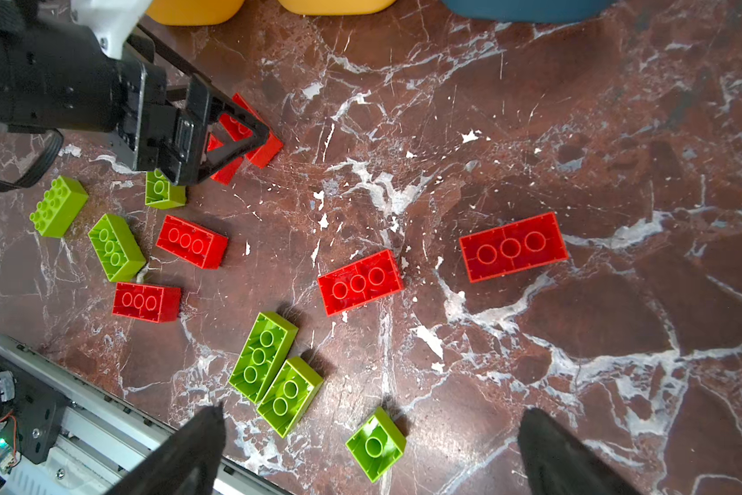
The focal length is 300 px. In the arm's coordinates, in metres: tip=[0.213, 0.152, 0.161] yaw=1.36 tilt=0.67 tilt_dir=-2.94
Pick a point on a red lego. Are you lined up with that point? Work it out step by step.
Red lego: at (519, 245)
Where the gripper would land if it went straight down: (422, 343)
Offset right in the image ≈ 0.071 m
Offset up in the image ≈ 0.068 m
Image right, in the arm's axes = (cos(yaw), sin(yaw)) = (cos(1.36), sin(1.36)) = (0.209, 0.978)
Image up, in the arm's axes = (-sin(yaw), cos(yaw)) = (-0.978, 0.209)
Move = offset right × image right + offset up × image up = 0.071 × (0.209, 0.978) + 0.068 × (-0.978, 0.209) = (-0.052, 0.084) m
Goal = tip + move = (0.213, 0.152) + (-0.052, 0.084) = (0.161, 0.236) m
Length of the move = √((-0.052)² + 0.084²) = 0.099 m
Lined up (within 0.02 m)? 0.099 ≥ 0.02, so no
